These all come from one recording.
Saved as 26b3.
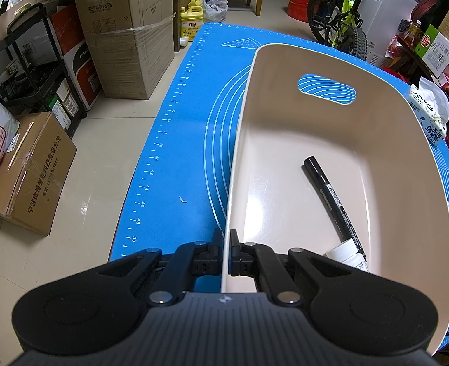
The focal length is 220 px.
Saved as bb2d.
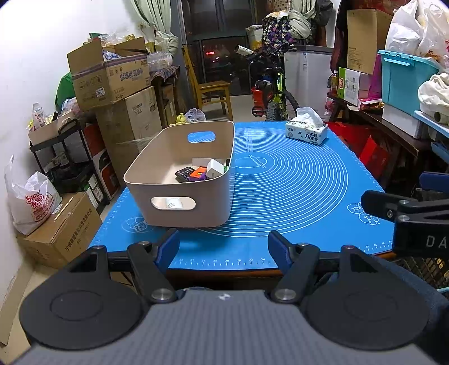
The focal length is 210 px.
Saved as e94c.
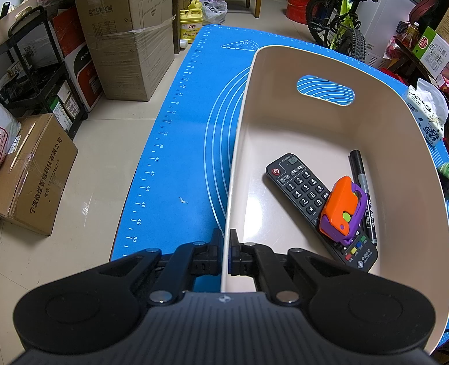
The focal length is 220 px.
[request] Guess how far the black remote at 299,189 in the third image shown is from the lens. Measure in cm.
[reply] approximately 23.5cm
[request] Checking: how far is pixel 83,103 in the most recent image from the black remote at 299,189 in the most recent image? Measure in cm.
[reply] approximately 103.3cm
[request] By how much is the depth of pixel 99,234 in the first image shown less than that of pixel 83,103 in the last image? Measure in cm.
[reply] 17.6cm
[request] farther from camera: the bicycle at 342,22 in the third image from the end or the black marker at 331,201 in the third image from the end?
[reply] the bicycle
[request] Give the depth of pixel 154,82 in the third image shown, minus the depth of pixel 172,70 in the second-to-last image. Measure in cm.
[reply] -69.2cm
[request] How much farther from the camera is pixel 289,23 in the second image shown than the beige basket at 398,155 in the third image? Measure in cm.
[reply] 143.1cm
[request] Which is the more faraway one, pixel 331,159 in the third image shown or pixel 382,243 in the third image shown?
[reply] pixel 331,159 in the third image shown
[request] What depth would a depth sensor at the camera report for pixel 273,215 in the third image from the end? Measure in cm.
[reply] approximately 24.0cm
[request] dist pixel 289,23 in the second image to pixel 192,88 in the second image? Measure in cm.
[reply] approximately 130.4cm
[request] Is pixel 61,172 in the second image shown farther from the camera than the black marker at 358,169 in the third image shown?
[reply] yes
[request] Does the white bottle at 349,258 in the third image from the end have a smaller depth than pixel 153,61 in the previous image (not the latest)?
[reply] yes
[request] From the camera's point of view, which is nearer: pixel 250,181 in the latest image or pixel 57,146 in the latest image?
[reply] pixel 250,181 in the latest image
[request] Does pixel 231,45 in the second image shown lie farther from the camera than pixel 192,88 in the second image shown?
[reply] yes
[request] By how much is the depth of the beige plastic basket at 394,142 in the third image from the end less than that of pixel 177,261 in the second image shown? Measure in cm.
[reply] 13.4cm
